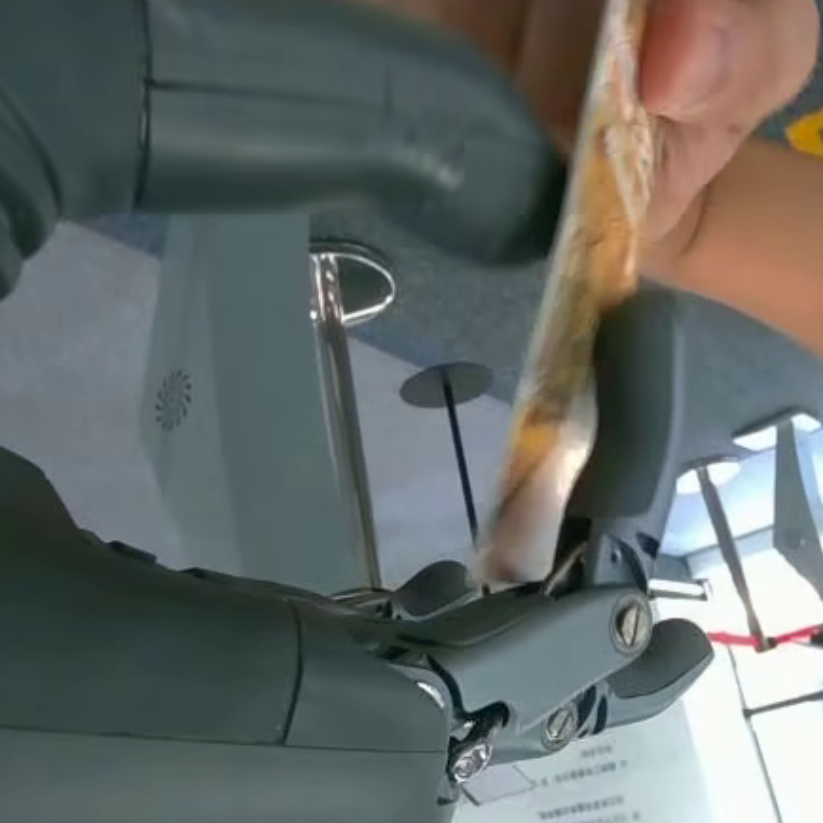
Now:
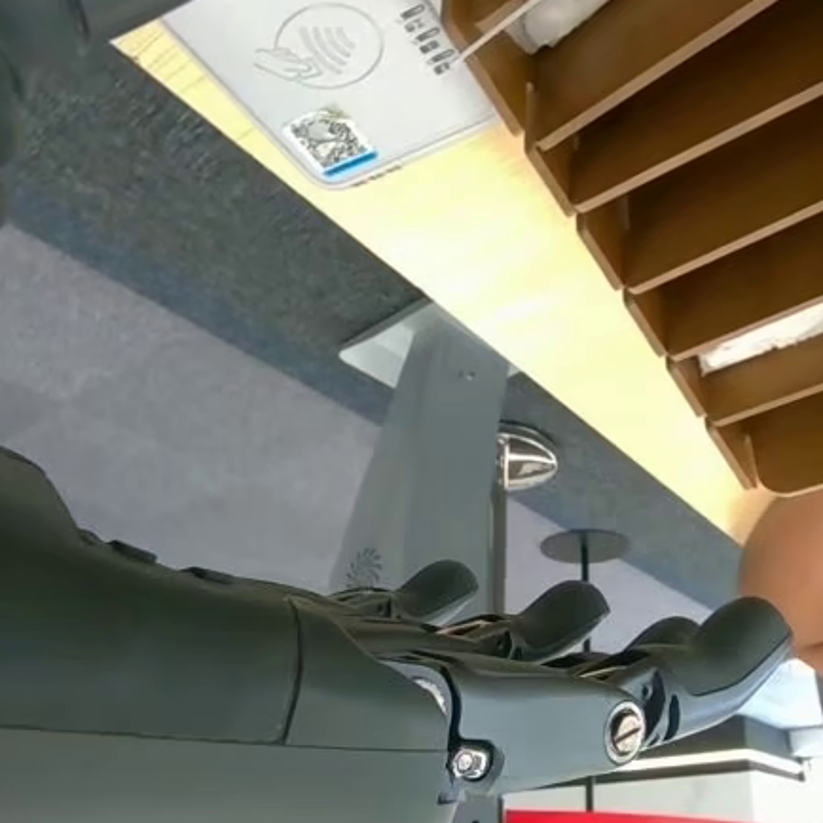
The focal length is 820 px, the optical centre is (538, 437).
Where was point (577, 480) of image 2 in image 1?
[422, 304]
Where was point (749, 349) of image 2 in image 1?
out of view
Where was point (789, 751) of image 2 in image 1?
[690, 576]
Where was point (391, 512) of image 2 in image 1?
[192, 328]
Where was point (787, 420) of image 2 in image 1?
out of view
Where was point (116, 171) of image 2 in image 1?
out of view
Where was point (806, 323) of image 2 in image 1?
out of view
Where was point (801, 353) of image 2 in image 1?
out of view
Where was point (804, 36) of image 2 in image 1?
out of view
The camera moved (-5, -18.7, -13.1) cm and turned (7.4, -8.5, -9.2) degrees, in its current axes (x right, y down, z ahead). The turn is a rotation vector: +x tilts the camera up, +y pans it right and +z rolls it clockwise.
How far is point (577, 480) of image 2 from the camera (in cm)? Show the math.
Same point in image 1: (422, 304)
Lens distortion: small
With the camera's turn undone = (422, 304) rotated by (-7.4, 8.5, 9.2) degrees = (559, 405)
Shift in y = 405 − 480 = -75 px
Pixels from centre = 405 − 437 = -32 px
Depth = (focal length × move down − pixels from centre × move ahead) ÷ shift = (820 × (-18.7) − (-32) × (-13.1)) ÷ (-75) = (-15334 − 419.2) ÷ (-75) = -15753.2 ÷ (-75) = 210.0 cm
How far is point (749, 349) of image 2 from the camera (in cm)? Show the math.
Same point in image 1: out of view, so can't triangulate
Depth ≈ 25.1 cm
